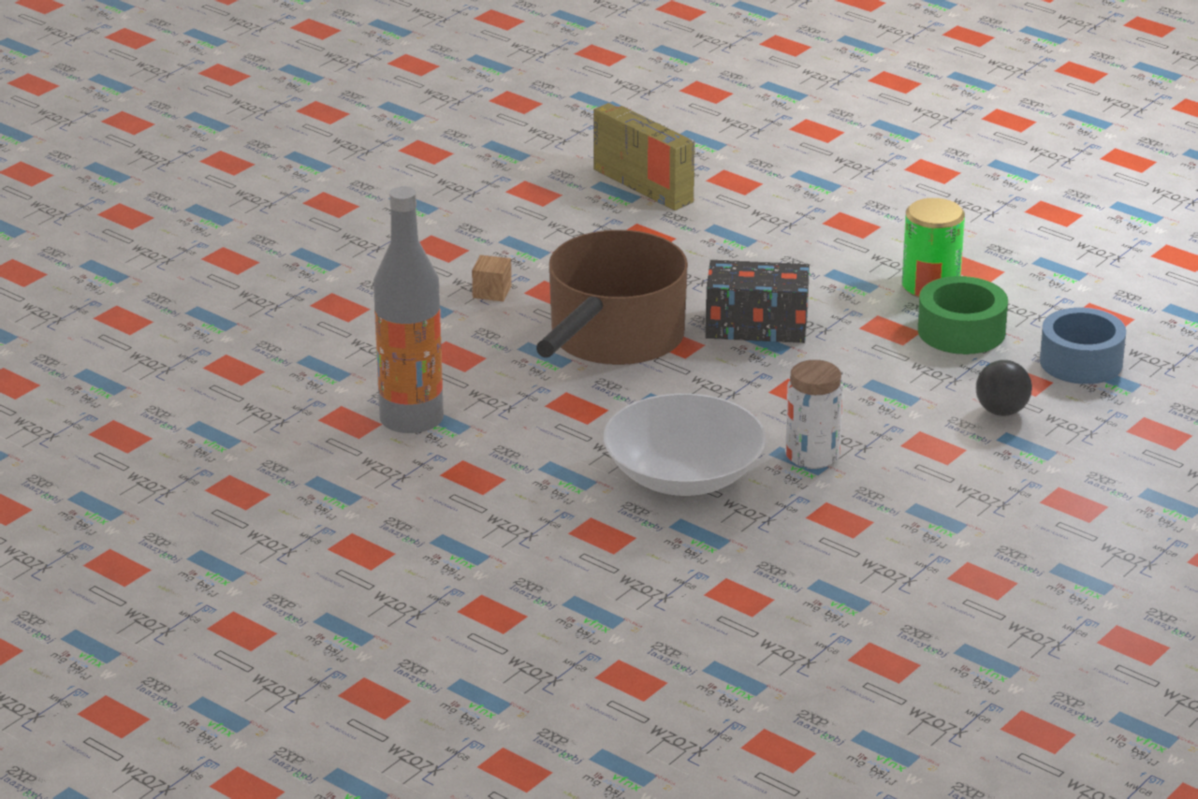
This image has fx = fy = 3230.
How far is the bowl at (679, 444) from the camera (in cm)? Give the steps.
Physical size: about 18.2 cm
Endpoints: (606, 444), (764, 444)
Size in the image = 764 - 606 = 158 px
Depth = focal length * physical size / size in the image = 3230 * 18.2 / 158 = 372.1 cm
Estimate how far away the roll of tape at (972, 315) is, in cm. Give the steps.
Physical size: about 10.7 cm
Endpoints: (918, 312), (1006, 317)
Size in the image = sqrt((1006 - 918)^2 + (317 - 312)^2) = 88 px
Depth = focal length * physical size / size in the image = 3230 * 10.7 / 88 = 392.7 cm
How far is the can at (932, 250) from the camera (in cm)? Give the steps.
Physical size: about 10.4 cm
Endpoints: (931, 280), (936, 197)
Size in the image = sqrt((936 - 931)^2 + (280 - 197)^2) = 83 px
Depth = focal length * physical size / size in the image = 3230 * 10.4 / 83 = 404.7 cm
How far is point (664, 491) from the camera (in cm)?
365.0
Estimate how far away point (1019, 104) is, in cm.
451.6
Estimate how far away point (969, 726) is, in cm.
332.3
